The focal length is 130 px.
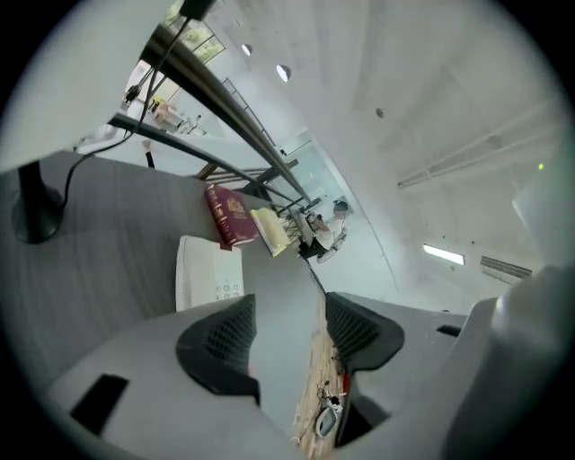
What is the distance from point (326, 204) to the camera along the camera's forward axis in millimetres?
5171

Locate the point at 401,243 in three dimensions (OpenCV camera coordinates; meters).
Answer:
(3.161, 0.433, 3.126)

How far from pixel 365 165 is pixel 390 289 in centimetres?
366.0

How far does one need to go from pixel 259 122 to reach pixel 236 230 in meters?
5.335

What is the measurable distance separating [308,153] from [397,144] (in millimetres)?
3471

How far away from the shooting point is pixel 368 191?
332.0 cm

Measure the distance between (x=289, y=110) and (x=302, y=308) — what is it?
550.1 centimetres

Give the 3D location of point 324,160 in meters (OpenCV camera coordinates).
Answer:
(1.512, -2.748, 5.054)

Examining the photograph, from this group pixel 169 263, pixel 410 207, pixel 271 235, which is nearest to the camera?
pixel 169 263

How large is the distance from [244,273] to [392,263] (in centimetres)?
424.1

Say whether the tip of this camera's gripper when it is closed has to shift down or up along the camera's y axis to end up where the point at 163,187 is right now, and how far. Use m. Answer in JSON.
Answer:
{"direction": "up", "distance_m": 0.159}

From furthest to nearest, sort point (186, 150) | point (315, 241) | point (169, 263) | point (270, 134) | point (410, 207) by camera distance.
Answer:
point (270, 134), point (410, 207), point (315, 241), point (186, 150), point (169, 263)

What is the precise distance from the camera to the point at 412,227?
3.011 metres

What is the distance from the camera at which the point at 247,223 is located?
0.516 metres

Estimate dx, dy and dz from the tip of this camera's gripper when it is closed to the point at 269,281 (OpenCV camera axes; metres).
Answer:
(-0.079, 0.165, 0.423)

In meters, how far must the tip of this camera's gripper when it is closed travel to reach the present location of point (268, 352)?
0.374

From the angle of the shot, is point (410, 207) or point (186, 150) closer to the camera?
point (186, 150)

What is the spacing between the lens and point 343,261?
3.588 m

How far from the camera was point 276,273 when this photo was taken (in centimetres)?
61.6

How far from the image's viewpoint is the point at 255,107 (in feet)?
13.228

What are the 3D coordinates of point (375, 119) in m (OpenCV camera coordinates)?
(2.287, -2.804, 2.581)

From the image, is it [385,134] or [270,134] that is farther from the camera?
[270,134]

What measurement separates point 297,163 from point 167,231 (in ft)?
13.512

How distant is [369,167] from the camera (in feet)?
10.695

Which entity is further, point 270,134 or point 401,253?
point 270,134

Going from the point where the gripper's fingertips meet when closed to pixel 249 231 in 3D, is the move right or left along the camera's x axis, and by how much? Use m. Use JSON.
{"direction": "left", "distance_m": 0.150}

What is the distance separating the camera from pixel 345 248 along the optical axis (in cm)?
356.3
